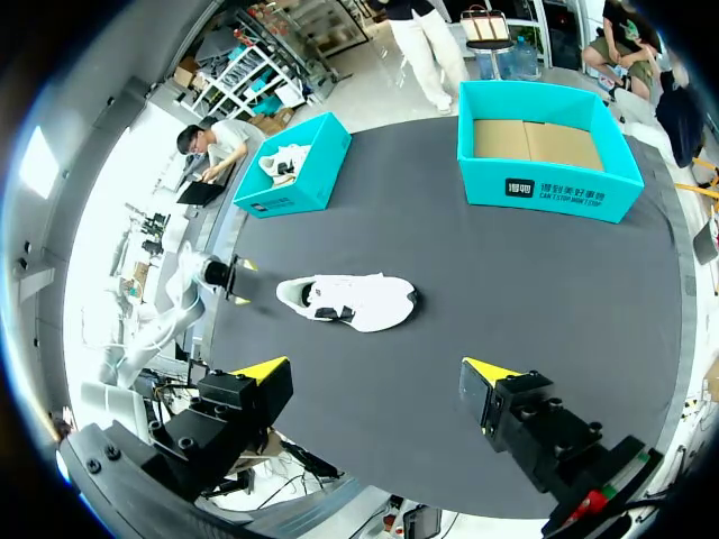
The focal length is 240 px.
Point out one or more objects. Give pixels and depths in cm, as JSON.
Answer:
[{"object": "shoe", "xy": [349, 301], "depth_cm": 47.6}]

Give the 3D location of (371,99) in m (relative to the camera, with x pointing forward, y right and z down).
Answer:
(2.121, -0.067, -2.001)

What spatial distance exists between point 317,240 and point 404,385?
0.437 meters

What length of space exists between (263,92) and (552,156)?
452.2 cm

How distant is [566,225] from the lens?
0.355 metres

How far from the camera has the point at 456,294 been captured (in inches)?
16.92

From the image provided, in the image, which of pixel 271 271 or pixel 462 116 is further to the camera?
pixel 271 271

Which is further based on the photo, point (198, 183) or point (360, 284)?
point (198, 183)

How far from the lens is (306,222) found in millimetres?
680

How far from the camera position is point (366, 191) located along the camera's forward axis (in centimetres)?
60.5

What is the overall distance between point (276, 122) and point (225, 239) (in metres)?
2.846

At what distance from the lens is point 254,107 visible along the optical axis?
2.801 meters

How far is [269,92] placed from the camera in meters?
2.912

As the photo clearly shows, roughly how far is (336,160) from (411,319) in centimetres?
53.3

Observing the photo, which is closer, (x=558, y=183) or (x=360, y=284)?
(x=558, y=183)

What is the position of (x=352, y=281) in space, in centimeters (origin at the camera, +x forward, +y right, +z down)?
(48.9, -5.2, 1.0)

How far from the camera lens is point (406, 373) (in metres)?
0.430

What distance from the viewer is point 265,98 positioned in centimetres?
283.8
